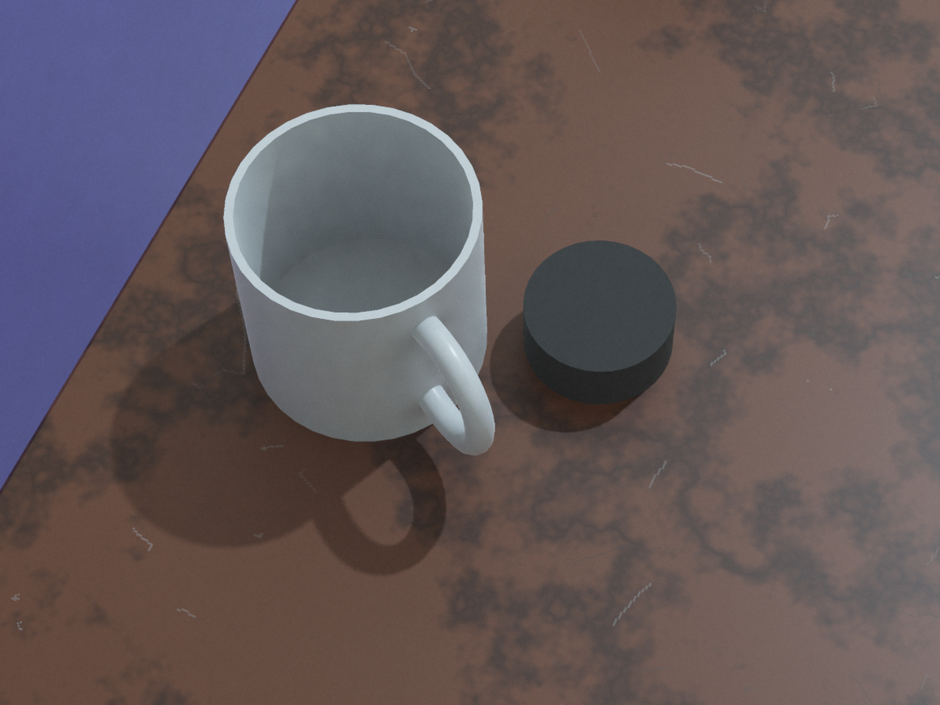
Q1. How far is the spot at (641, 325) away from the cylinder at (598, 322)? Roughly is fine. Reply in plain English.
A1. Straight-line distance, the spot at (641, 325) to the cylinder at (598, 322): 15 millimeters.

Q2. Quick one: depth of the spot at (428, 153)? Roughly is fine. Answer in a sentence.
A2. From the viewpoint of this photo, the spot at (428, 153) is 763 millimeters away.

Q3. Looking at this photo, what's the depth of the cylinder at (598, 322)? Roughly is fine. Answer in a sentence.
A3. The cylinder at (598, 322) has a depth from the camera of 781 millimeters.

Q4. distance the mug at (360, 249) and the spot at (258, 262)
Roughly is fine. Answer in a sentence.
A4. The actual distance between the mug at (360, 249) and the spot at (258, 262) is close to 49 millimeters.

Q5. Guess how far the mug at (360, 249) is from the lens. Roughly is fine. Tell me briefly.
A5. The mug at (360, 249) sits 822 millimeters from the camera.

